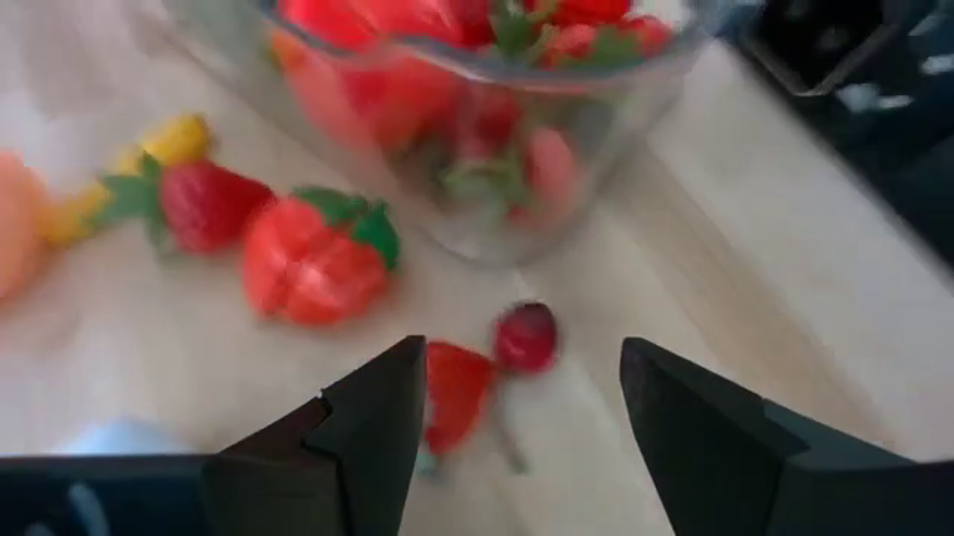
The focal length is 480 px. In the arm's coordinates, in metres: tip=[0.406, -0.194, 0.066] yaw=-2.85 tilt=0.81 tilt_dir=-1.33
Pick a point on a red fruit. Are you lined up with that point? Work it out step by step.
Red fruit: pixel (525, 341)
Going straight down, the gripper lands at: (503, 402)
Error right in the picture ~ 0.005 m
Error up in the picture ~ 0.015 m
Picture right, in the arm's axes = (cos(yaw), sin(yaw)) = (cos(-2.85), sin(-2.85)) = (-0.958, -0.287)
Picture up, in the arm's axes = (-sin(yaw), cos(yaw)) = (0.287, -0.958)
Move = error right * picture right + error up * picture up = 0.005 * (-0.958, -0.287) + 0.015 * (0.287, -0.958) = (0.000, -0.016) m
Goal = tip + move = (0.406, -0.194) + (0.000, -0.016) = (0.406, -0.210) m
Length of the move = sqrt(0.000**2 + (-0.016)**2) = 0.016 m
Lined up (within 0.02 m)? 0.016 < 0.02, so yes
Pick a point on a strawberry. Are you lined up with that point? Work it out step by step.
Strawberry: pixel (194, 198)
Going straight down, the gripper lands at: (503, 402)
Error right in the picture ~ -0.099 m
Error up in the picture ~ 0.056 m
Picture right, in the arm's axes = (cos(yaw), sin(yaw)) = (cos(-2.85), sin(-2.85)) = (-0.958, -0.287)
Picture up, in the arm's axes = (-sin(yaw), cos(yaw)) = (0.287, -0.958)
Move = error right * picture right + error up * picture up = -0.099 * (-0.958, -0.287) + 0.056 * (0.287, -0.958) = (0.111, -0.025) m
Goal = tip + move = (0.406, -0.194) + (0.111, -0.025) = (0.517, -0.219) m
Length of the move = sqrt(0.111**2 + (-0.025)**2) = 0.114 m
Lined up (within 0.02 m)? 0.114 >= 0.02, so no
